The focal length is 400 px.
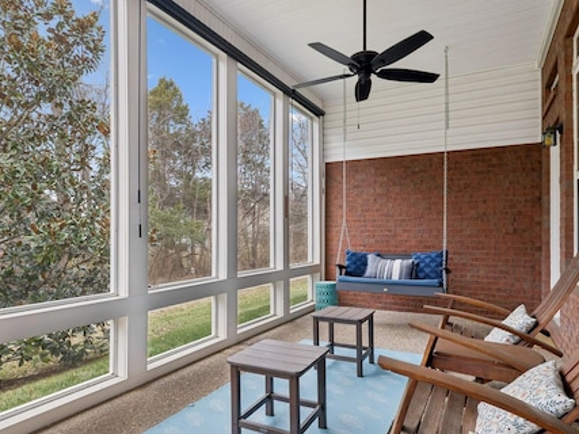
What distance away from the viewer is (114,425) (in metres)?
2.46

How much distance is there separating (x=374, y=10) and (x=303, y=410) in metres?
3.83

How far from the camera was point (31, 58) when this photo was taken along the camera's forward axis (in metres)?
2.65

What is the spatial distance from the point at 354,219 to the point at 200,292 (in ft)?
11.4

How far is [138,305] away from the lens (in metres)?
3.16

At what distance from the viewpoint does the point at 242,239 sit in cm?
475

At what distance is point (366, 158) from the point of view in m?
6.56

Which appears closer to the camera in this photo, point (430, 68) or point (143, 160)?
point (143, 160)

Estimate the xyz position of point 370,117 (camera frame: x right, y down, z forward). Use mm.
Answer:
(1306, -1598, 6520)

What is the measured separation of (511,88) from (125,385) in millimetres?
5940

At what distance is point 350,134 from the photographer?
6671 millimetres

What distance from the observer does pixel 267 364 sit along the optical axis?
223cm

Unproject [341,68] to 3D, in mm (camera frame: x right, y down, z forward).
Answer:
(717, -2076, 5698)

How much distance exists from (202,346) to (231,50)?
314 cm

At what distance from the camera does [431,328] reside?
7.09ft

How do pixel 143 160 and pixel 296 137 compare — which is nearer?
pixel 143 160

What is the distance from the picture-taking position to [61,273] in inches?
108

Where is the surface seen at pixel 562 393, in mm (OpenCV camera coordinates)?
(1024, 668, 1485)

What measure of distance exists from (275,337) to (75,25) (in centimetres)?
361

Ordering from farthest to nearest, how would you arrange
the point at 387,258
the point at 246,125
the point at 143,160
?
the point at 387,258 → the point at 246,125 → the point at 143,160

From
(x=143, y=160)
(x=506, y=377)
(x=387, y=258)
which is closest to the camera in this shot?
(x=506, y=377)

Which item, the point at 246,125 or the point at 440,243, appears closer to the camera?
the point at 246,125

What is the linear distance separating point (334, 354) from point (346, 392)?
774mm
